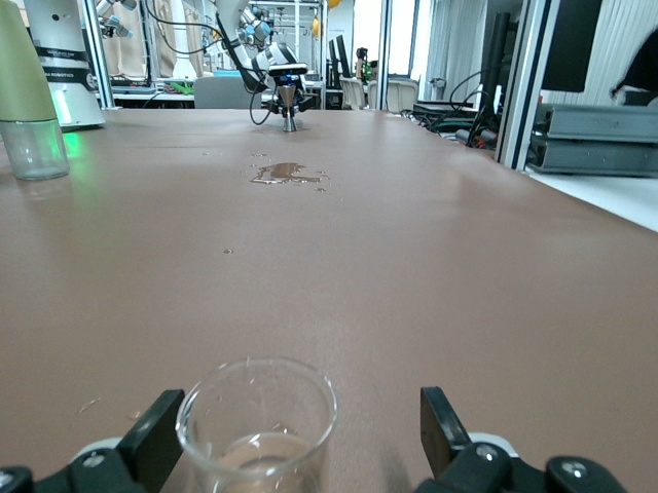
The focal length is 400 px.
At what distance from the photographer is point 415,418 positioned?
7.81 inches

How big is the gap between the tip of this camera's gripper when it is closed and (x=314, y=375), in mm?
36

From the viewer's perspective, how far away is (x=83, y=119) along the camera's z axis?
40.92 inches

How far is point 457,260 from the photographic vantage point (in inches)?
14.53

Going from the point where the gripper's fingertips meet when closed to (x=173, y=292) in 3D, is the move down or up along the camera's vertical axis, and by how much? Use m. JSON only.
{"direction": "up", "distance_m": 0.026}

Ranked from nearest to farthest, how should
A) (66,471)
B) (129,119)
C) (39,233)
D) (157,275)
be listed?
(66,471), (157,275), (39,233), (129,119)

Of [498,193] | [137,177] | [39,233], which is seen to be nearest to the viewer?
[39,233]

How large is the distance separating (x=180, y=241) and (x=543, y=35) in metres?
0.618

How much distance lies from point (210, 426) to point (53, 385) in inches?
4.30

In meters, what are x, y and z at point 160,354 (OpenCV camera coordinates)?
(-0.102, 0.064, 0.237)

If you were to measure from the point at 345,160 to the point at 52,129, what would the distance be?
482mm

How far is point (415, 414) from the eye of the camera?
0.200 meters

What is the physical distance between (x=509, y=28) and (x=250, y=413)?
1.272 m

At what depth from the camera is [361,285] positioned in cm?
32.4

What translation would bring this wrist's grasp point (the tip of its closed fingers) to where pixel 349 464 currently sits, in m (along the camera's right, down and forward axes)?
(0.019, 0.036, 0.010)

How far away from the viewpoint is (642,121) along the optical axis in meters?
0.718

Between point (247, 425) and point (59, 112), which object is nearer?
point (247, 425)

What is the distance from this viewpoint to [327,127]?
1.208 meters

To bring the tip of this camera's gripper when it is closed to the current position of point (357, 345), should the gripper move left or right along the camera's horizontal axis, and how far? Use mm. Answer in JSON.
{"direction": "right", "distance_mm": 27}

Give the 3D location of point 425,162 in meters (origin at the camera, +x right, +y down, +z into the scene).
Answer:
(0.182, -0.165, 0.771)

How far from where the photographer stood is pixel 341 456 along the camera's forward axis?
177mm

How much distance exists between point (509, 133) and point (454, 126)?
648 mm

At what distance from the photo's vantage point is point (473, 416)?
0.655 feet

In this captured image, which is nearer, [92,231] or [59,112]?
[92,231]

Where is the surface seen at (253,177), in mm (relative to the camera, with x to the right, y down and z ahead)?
(-125, -114, 638)

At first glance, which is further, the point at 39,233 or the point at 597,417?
the point at 39,233

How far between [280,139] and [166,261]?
709mm
